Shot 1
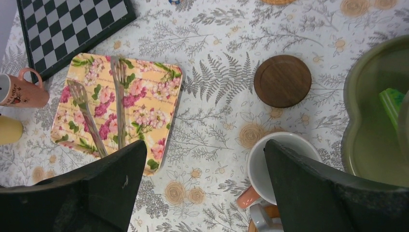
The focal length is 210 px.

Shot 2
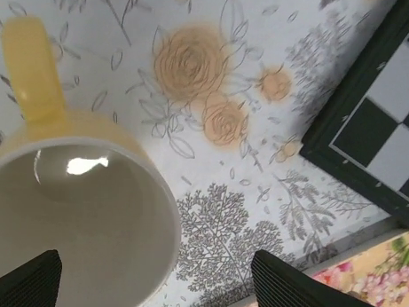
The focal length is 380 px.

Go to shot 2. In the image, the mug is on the left.
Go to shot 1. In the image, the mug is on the left.
